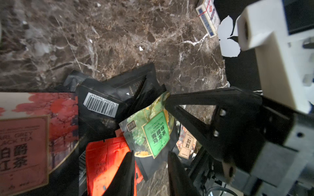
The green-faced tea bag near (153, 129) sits 13.9 cm from the camera.
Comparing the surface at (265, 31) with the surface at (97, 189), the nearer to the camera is the surface at (265, 31).
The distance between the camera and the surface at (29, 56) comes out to 9.3 cm.
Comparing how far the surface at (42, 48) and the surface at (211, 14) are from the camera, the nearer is the surface at (42, 48).
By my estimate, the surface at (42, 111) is 9.1 cm from the camera.
